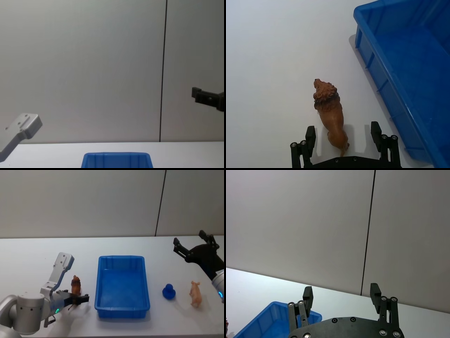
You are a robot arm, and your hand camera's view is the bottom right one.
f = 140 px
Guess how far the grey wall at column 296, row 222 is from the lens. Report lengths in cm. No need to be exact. 55 cm
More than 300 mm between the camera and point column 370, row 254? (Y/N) Y
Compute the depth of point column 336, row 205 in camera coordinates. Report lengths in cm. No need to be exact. 49 cm
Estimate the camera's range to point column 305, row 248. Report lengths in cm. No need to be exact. 59 cm
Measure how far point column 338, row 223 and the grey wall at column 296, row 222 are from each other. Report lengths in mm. 174 mm
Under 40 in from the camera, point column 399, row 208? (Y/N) Y
